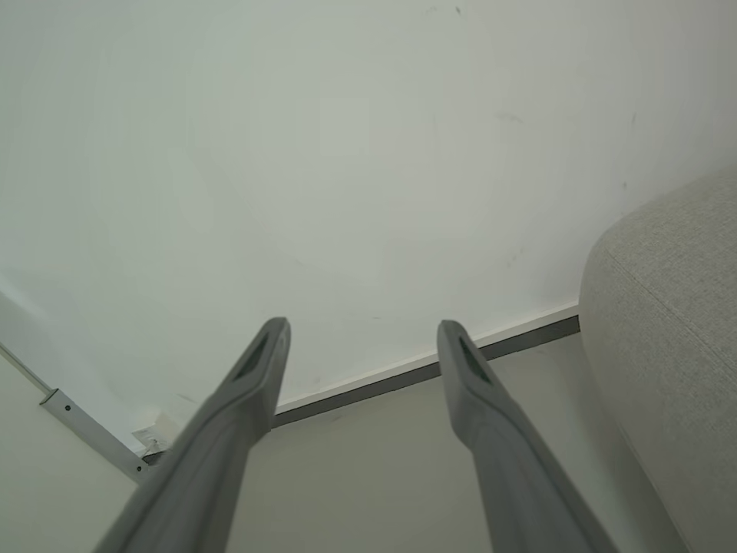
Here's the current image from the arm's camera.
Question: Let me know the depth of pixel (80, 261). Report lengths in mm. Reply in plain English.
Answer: Its depth is about 747 mm.

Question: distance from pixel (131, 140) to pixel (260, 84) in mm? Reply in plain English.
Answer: I'd say 245 mm.

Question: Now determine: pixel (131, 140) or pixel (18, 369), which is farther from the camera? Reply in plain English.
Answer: Probably pixel (18, 369).

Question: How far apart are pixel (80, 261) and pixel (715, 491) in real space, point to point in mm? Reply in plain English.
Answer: 978 mm

